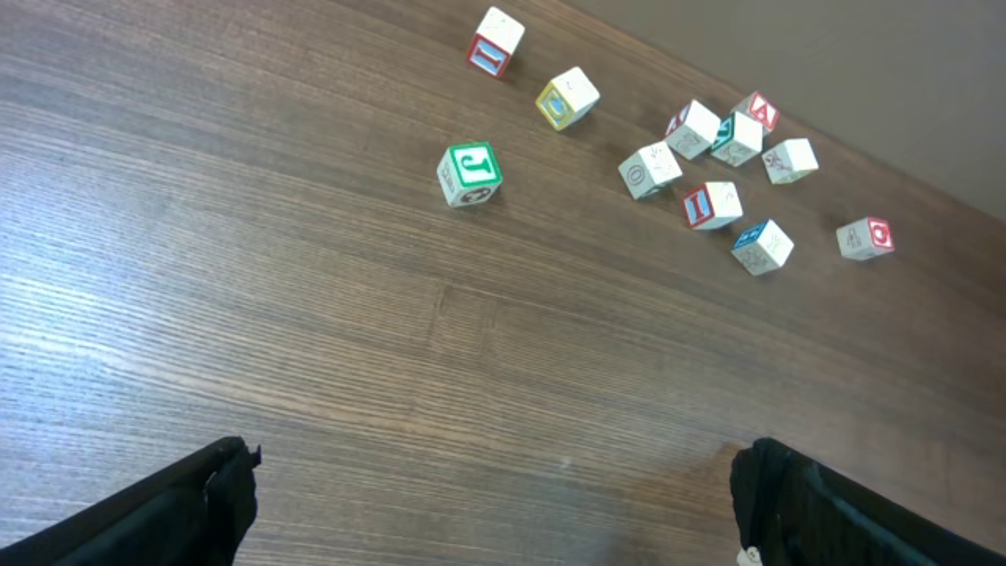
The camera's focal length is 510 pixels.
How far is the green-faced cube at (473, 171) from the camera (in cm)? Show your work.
Real span ~ 4.0 cm
Endpoints: (440, 183), (497, 164)
Span in the image = sqrt((497 - 440)**2 + (183 - 164)**2) = 60 px
Distance = focal length * real span / span in the image = 510 * 4.0 / 60 = 34.0 cm
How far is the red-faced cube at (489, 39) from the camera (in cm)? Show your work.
Real span ~ 2.9 cm
Endpoints: (477, 33), (513, 51)
Span in the image = sqrt((513 - 477)**2 + (51 - 33)**2) = 40 px
Distance = focal length * real span / span in the image = 510 * 2.9 / 40 = 37.0 cm
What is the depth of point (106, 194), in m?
0.272
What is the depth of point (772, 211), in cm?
46.1
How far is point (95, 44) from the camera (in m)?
0.291
